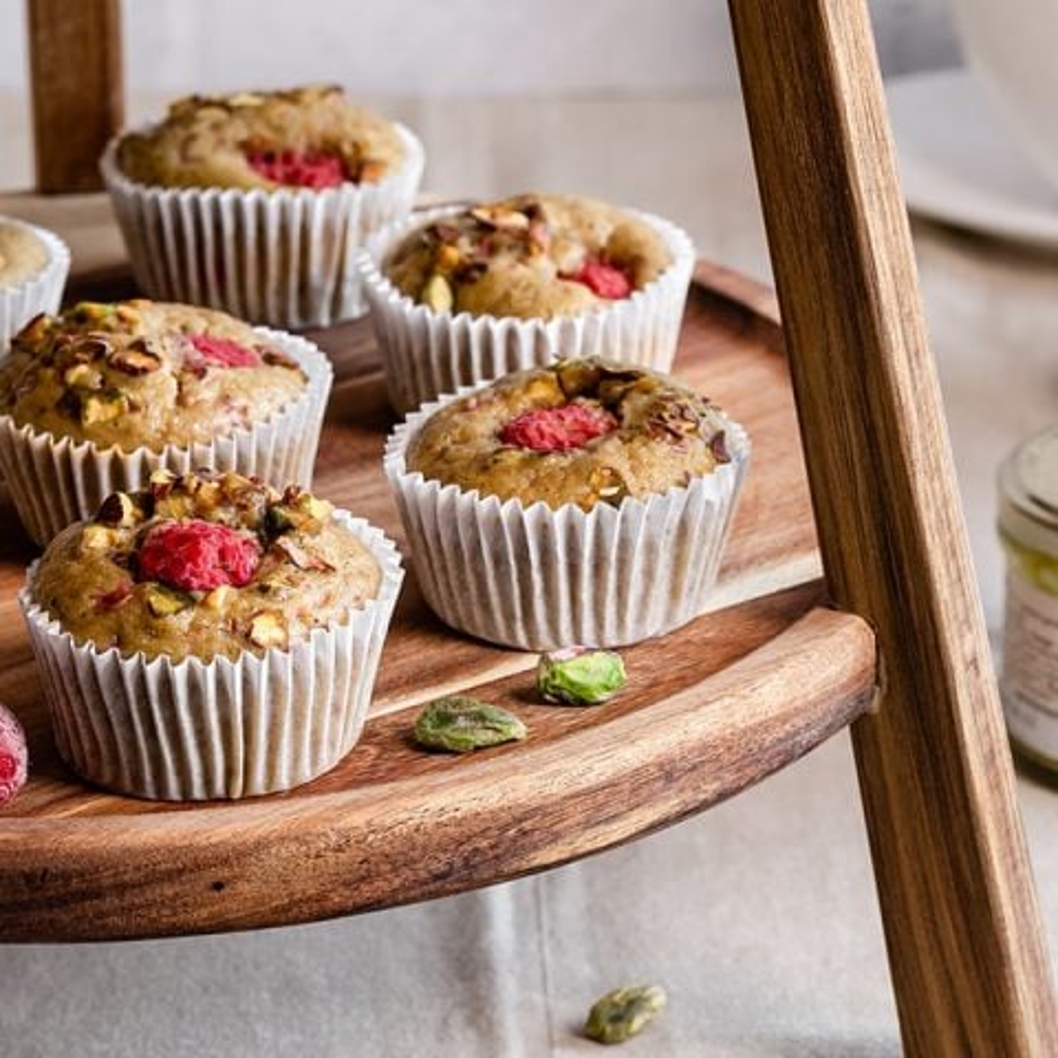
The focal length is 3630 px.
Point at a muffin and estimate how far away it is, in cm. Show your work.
Pixel: (210, 638)
Opposite edges: (42, 673), (395, 594)
Apparent size = sqrt((395 - 42)**2 + (673 - 594)**2) = 362 px
Real size ~ 6.4 cm
Depth = focal length * real size / apparent size = 3630 * 6.4 / 362 = 64.2 cm
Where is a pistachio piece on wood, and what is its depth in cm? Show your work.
Pixel: (466, 726)
Opposite edges: (415, 724), (527, 730)
Apparent size = sqrt((527 - 415)**2 + (730 - 724)**2) = 112 px
Real size ~ 2.0 cm
Depth = focal length * real size / apparent size = 3630 * 2.0 / 112 = 64.8 cm
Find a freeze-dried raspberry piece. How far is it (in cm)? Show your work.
Pixel: (197, 556)
Opposite edges: (139, 554), (258, 558)
Apparent size = sqrt((258 - 139)**2 + (558 - 554)**2) = 119 px
Real size ~ 2.1 cm
Depth = focal length * real size / apparent size = 3630 * 2.1 / 119 = 64.1 cm
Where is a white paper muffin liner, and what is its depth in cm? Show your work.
Pixel: (217, 702)
Opposite edges: (58, 728), (375, 671)
Apparent size = sqrt((375 - 58)**2 + (728 - 671)**2) = 322 px
Real size ~ 5.7 cm
Depth = focal length * real size / apparent size = 3630 * 5.7 / 322 = 64.3 cm
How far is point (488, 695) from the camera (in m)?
0.676
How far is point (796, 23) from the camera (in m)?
0.626
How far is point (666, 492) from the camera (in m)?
0.686
